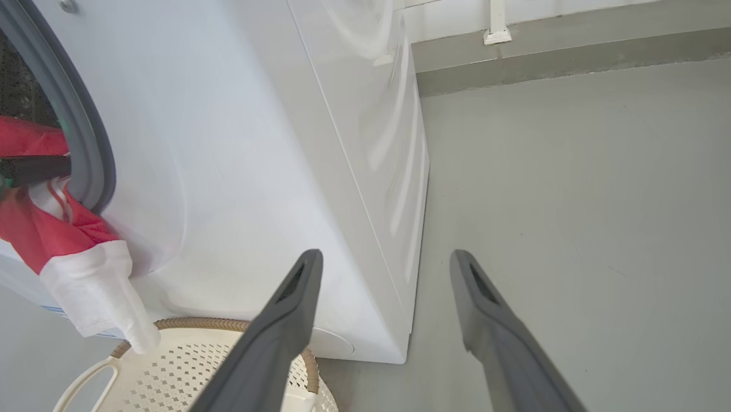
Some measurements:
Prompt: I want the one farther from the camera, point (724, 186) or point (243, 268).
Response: point (724, 186)

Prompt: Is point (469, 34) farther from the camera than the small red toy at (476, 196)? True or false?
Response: Not in the image

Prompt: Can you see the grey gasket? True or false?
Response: True

